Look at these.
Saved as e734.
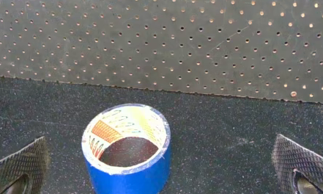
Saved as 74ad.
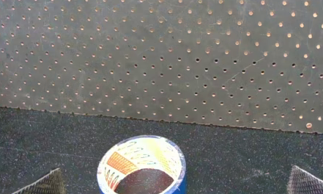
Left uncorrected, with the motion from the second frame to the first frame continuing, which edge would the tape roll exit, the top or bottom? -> top
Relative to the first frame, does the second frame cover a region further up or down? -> up
